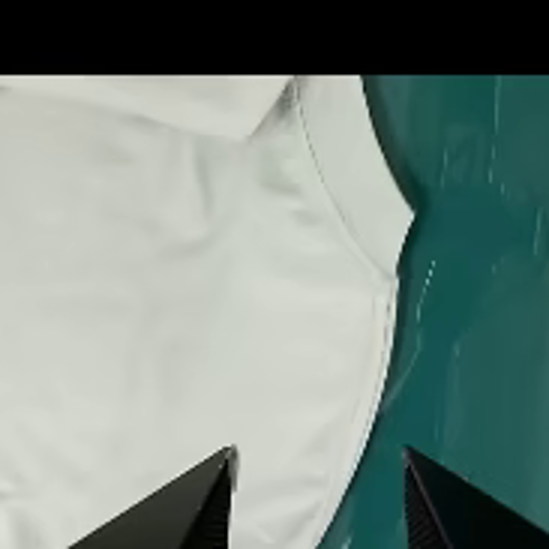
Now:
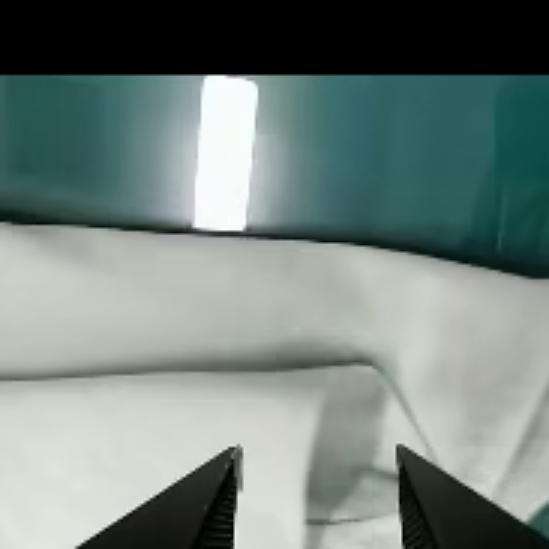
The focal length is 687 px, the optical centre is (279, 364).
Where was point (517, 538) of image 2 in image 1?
on the gripper
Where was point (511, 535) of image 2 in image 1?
on the gripper
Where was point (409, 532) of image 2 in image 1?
on the gripper
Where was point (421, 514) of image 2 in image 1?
on the gripper
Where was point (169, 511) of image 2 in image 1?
on the gripper
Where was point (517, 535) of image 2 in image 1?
on the gripper
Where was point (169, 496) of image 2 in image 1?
on the gripper
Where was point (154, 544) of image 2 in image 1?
on the gripper
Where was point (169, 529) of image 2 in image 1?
on the gripper
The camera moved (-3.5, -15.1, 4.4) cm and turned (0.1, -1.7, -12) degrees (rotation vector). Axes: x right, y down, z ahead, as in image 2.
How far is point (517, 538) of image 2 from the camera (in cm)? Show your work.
Same point in image 1: it moves with the camera, so can't triangulate
Estimated depth ~ 11.9 cm
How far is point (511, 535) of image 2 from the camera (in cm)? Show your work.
Same point in image 1: it moves with the camera, so can't triangulate
Estimated depth ~ 12.1 cm
